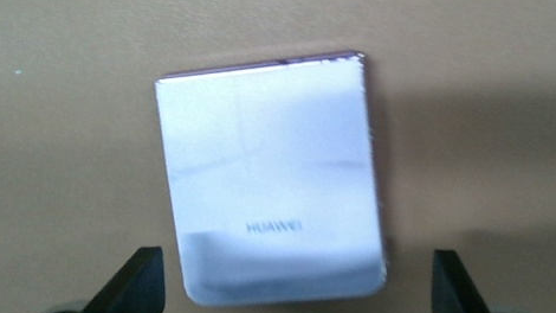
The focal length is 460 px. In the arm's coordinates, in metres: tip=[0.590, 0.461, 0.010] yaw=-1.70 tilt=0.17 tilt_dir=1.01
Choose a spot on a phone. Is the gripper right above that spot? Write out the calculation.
Phone: pixel (272, 177)
Where the gripper would land: (302, 261)
Gap right in the picture: about -0.009 m
Gap up in the picture: about 0.032 m
Picture right, in the arm's axes = (cos(yaw), sin(yaw)) = (cos(-1.70), sin(-1.70)) = (-0.129, -0.992)
Picture up, in the arm's axes = (-sin(yaw), cos(yaw)) = (0.992, -0.129)
Move = gap right * picture right + gap up * picture up = -0.009 * (-0.129, -0.992) + 0.032 * (0.992, -0.129) = (0.033, 0.005) m
Target = tip + move = (0.590, 0.461) + (0.033, 0.005) = (0.623, 0.466) m
Length of the move = sqrt(0.033^2 + 0.005^2) = 0.033 m
Lined up (within 0.02 m)? 0.033 >= 0.02, so no
